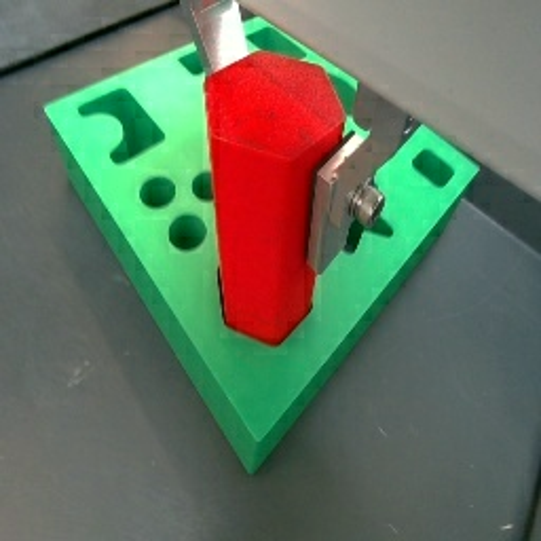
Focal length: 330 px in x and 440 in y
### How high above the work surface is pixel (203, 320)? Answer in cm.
about 5.0 cm

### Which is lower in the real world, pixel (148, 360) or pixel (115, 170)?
pixel (148, 360)

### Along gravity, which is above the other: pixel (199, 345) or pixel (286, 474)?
pixel (199, 345)

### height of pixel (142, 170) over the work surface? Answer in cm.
about 4.9 cm

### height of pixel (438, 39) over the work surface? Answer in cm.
about 17.2 cm

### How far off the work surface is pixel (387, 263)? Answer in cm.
about 5.0 cm

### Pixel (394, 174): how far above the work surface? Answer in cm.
about 5.0 cm

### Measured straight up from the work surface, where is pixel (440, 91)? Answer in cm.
about 16.6 cm

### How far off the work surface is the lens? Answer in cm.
about 19.8 cm

